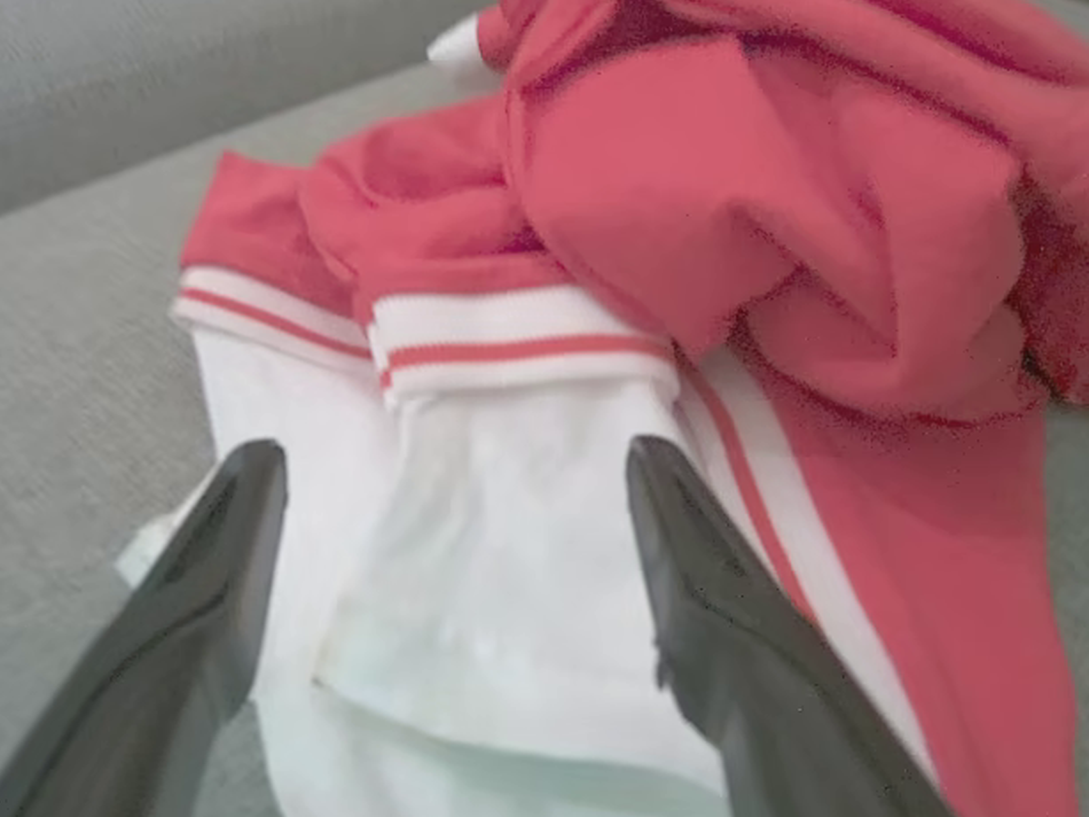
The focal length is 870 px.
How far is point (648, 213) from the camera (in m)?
0.142
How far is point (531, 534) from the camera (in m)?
0.140
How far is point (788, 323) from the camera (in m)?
0.157
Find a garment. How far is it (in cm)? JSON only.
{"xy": [788, 181], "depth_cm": 13.5}
